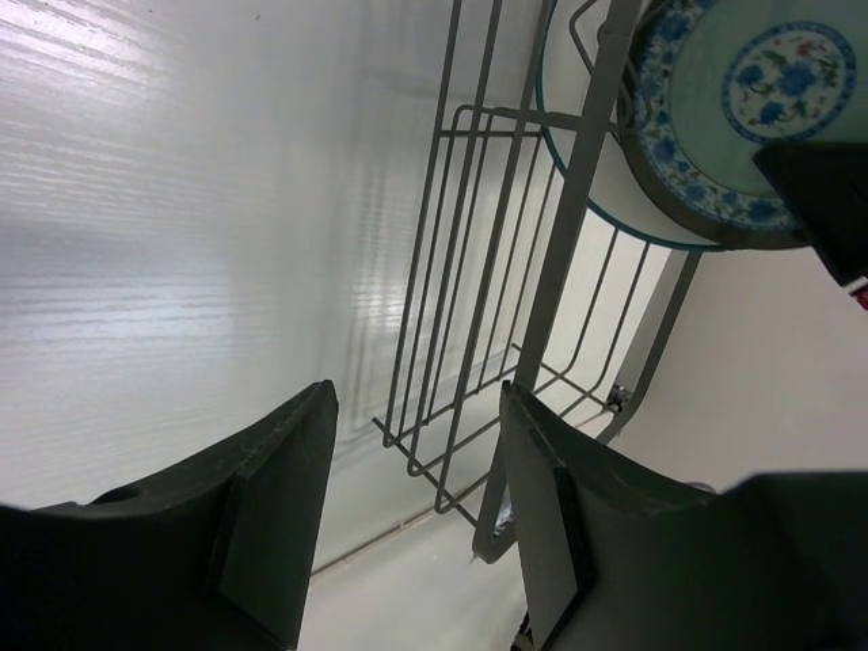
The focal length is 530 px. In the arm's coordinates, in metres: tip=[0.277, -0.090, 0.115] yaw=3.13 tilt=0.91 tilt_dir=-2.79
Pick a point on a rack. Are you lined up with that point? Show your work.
Rack: pixel (520, 281)
Spot straight below the gripper: (198, 271)
Offset right in the picture ~ 0.252 m
Offset up in the picture ~ -0.113 m
Picture right, in the arm's axes = (cos(yaw), sin(yaw)) = (cos(3.13), sin(3.13)) = (-1.000, 0.012)
Picture up, in the arm's axes = (-sin(yaw), cos(yaw)) = (-0.012, -1.000)
Move = offset right * picture right + offset up * picture up = 0.252 * (-1.000, 0.012) + (-0.113) * (-0.012, -1.000) = (-0.251, 0.116) m
Target = tip + move = (0.277, -0.090) + (-0.251, 0.116) = (0.026, 0.026) m
Distance to move = sqrt((-0.251)**2 + 0.116**2) = 0.277 m
Lined up (within 0.02 m)? 0.277 >= 0.02, so no
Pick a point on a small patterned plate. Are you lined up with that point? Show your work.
Small patterned plate: pixel (739, 75)
Spot straight below the gripper: (198, 271)
Offset right in the picture ~ 0.227 m
Offset up in the picture ~ 0.057 m
Picture right, in the arm's axes = (cos(yaw), sin(yaw)) = (cos(3.13), sin(3.13)) = (-1.000, 0.012)
Picture up, in the arm's axes = (-sin(yaw), cos(yaw)) = (-0.012, -1.000)
Move = offset right * picture right + offset up * picture up = 0.227 * (-1.000, 0.012) + 0.057 * (-0.012, -1.000) = (-0.228, -0.054) m
Target = tip + move = (0.277, -0.090) + (-0.228, -0.054) = (0.049, -0.144) m
Distance to move = sqrt((-0.228)**2 + (-0.054)**2) = 0.234 m
Lined up (within 0.02 m)? 0.234 >= 0.02, so no
